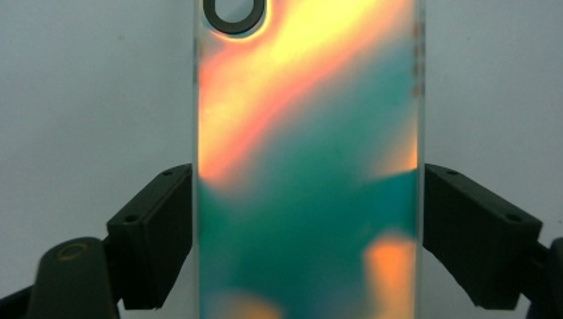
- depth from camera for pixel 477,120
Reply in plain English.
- Its depth is about 5 inches.
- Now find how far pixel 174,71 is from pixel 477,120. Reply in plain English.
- I'd say 5 inches.
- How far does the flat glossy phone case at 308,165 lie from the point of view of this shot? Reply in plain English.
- 3 inches from the camera.
